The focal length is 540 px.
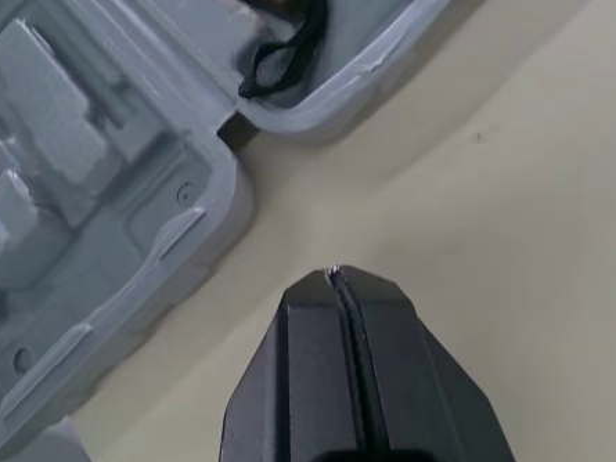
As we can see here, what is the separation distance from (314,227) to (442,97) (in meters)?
0.046

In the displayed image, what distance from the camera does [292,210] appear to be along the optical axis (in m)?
0.145

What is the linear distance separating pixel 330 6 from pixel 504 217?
2.82 inches

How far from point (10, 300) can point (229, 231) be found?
73 mm

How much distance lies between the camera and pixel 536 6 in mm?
137

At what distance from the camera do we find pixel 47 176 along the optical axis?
15.8cm

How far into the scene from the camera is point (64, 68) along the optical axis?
160 mm

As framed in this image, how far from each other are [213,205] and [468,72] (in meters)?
0.072

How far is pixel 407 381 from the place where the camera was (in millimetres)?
64

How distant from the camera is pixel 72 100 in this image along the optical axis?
0.506 feet

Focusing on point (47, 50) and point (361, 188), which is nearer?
point (361, 188)

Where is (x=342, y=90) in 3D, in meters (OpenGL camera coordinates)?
(0.008, 0.033, -0.128)

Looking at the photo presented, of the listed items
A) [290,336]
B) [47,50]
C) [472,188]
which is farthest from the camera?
[47,50]

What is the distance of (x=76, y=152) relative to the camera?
0.151m

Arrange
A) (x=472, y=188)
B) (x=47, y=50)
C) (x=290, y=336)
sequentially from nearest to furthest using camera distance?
(x=290, y=336) → (x=472, y=188) → (x=47, y=50)

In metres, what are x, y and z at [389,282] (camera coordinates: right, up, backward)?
(0.012, -0.008, -0.084)

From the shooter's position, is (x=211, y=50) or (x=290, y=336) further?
(x=211, y=50)

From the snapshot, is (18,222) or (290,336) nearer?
(290,336)

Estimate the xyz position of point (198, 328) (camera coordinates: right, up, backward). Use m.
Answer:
(-0.029, -0.026, -0.145)

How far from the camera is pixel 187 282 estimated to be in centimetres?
13.8

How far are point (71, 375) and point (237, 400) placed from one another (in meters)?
0.086

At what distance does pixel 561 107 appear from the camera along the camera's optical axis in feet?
0.435

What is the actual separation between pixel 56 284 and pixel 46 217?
19mm
